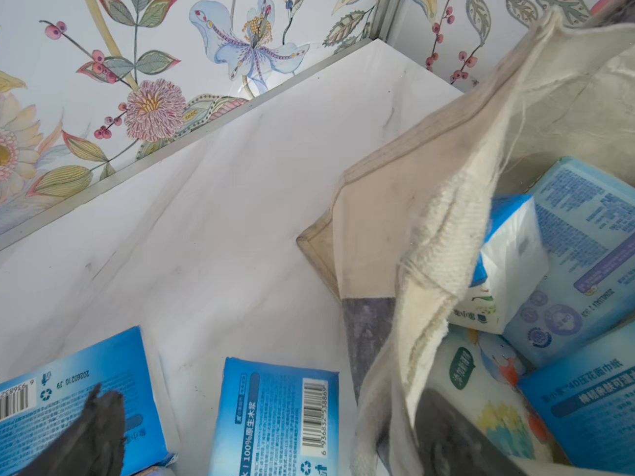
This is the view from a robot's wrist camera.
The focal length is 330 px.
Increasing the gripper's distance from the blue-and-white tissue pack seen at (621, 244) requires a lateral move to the left.
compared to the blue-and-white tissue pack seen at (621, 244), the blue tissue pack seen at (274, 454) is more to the left in this shot.
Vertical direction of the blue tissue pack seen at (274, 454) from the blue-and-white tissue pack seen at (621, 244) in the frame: down
